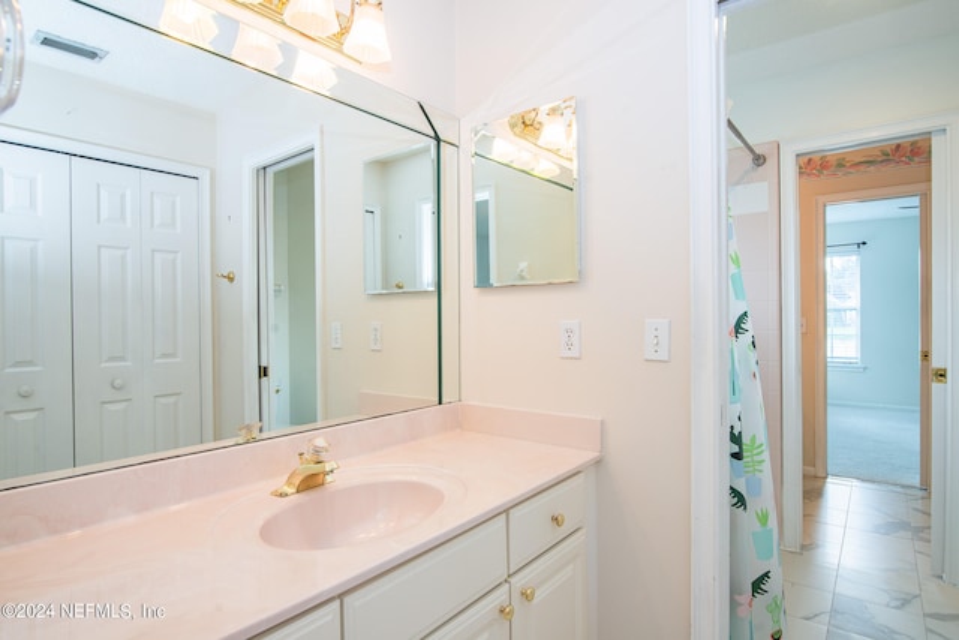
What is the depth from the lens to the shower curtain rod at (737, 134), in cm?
254.1
